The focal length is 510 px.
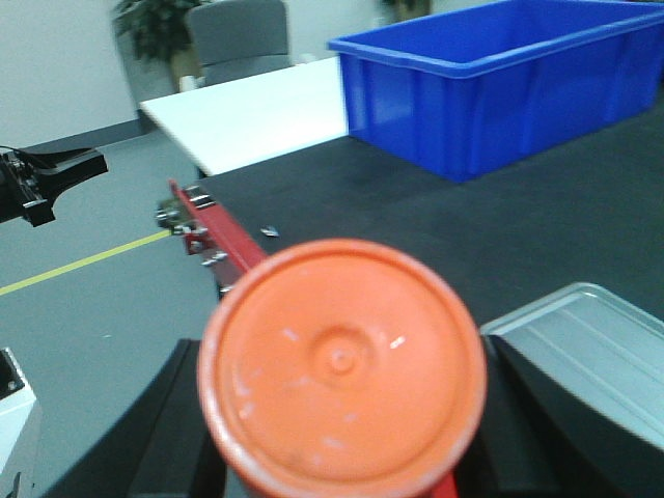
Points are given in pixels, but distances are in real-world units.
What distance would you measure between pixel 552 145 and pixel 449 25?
36.4 cm

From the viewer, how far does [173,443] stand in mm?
83

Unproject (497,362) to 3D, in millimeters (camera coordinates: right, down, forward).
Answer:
(33, 27, 103)

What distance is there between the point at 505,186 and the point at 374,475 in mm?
722

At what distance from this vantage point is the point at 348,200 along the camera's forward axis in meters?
0.78

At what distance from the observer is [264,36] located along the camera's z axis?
227.5 centimetres

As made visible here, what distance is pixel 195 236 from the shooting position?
66.7 centimetres

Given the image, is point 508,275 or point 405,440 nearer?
point 405,440

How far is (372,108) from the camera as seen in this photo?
0.91 m

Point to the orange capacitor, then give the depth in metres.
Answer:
[342,358], 0.092 metres

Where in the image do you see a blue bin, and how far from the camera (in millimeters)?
(498, 87), 698 millimeters

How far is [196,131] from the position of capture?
117.7 cm

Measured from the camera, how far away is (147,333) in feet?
6.22

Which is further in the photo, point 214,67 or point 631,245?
point 214,67

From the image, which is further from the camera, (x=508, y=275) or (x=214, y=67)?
(x=214, y=67)

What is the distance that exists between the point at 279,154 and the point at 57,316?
6.089 ft

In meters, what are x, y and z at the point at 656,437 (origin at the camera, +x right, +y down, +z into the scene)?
(0.241, 0.153, 0.379)

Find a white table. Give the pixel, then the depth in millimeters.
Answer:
(250, 115), 1247 millimeters

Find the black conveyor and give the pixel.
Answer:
(446,222)

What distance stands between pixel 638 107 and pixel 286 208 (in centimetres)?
62.0

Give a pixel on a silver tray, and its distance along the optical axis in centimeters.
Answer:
(591,348), 46.2 centimeters

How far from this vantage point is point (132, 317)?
7.419ft
